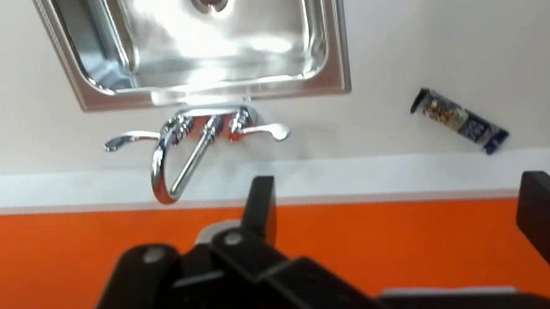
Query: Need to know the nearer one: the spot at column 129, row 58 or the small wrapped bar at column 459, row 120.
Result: the small wrapped bar at column 459, row 120
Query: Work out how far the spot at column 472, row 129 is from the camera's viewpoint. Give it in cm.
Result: 72 centimeters
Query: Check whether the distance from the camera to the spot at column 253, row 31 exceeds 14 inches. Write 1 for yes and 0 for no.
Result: 1
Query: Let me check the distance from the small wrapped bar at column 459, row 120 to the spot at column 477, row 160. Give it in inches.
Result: 3 inches
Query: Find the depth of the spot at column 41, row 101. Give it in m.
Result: 0.85 meters
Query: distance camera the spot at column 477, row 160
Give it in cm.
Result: 73 centimeters
